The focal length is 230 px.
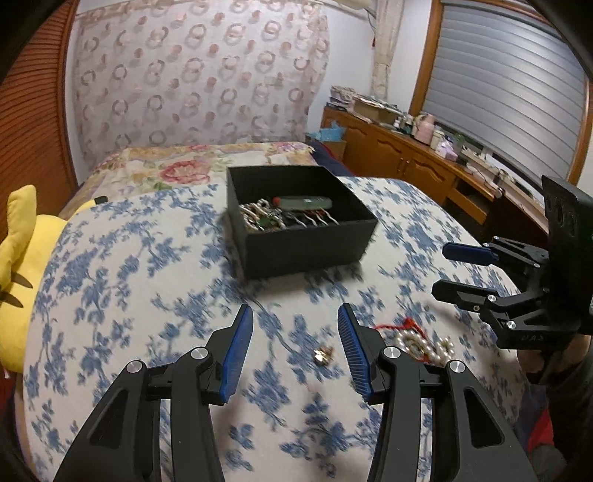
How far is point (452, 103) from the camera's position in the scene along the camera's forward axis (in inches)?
47.92

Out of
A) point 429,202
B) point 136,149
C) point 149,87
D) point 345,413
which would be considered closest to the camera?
point 345,413

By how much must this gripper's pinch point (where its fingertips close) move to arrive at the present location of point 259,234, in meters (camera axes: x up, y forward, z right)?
(0.048, 0.038, -0.027)

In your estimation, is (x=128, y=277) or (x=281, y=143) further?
(x=281, y=143)

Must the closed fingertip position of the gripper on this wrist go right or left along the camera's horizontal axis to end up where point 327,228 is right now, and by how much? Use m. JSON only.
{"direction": "right", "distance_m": 0.026}

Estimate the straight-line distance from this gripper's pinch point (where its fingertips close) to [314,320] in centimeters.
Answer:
6.2

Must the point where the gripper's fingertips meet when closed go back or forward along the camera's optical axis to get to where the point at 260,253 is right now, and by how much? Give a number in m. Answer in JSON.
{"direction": "forward", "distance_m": 0.052}

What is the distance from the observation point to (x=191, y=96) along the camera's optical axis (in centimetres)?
142.7

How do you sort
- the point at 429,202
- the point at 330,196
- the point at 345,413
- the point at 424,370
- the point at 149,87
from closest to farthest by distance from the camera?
the point at 424,370 < the point at 345,413 < the point at 330,196 < the point at 429,202 < the point at 149,87

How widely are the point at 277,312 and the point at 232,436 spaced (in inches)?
4.26

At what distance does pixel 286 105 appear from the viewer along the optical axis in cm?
181.3

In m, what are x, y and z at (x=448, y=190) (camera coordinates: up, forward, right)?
(0.376, 1.117, 0.916)

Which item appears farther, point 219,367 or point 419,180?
point 419,180

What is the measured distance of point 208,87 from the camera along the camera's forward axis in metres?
1.44

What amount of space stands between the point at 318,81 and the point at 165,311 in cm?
232.1

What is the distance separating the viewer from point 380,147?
152.0 cm

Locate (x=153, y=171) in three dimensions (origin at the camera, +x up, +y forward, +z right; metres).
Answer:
(0.399, 0.919, -0.708)

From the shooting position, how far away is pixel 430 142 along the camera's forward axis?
1353 mm

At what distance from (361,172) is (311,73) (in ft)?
3.55

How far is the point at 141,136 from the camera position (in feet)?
4.71

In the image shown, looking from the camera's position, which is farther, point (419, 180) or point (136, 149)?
point (419, 180)

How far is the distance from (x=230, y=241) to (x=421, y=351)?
0.725ft

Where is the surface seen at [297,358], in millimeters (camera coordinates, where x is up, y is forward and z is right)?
(-80, 159, 1)

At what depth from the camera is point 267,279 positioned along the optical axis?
0.21 meters

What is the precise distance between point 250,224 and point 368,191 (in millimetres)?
247

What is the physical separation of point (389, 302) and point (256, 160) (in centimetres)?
110.9

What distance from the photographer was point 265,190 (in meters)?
0.28
